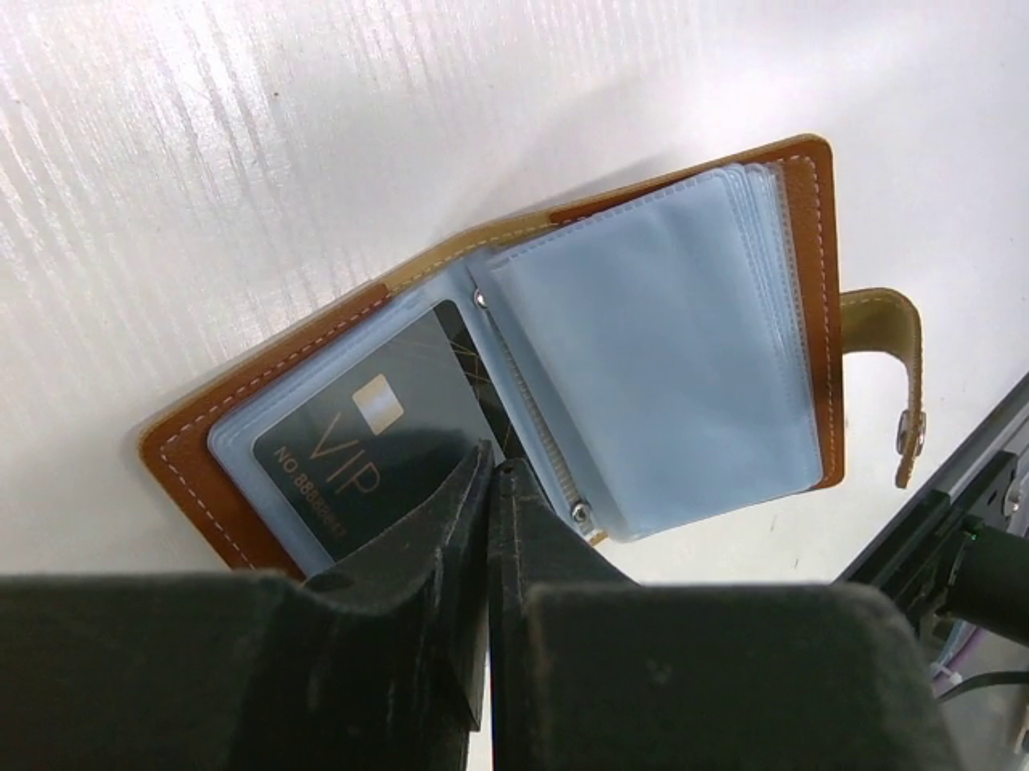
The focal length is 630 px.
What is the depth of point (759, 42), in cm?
19.3
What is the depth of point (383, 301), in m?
0.133
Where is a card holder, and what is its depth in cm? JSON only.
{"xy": [798, 297], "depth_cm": 14.0}
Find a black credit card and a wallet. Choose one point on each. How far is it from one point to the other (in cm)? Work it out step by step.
Black credit card: at (373, 442), depth: about 13.1 cm
Wallet: at (660, 325), depth: about 14.1 cm
Difference across the image: about 6.7 cm
Depth difference = 14.1 - 13.1 = 1.0 cm
Total distance = sqrt(difference across the image^2 + depth difference^2) = sqrt(6.7^2 + 1.0^2) = 6.8 cm
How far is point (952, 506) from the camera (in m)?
0.394
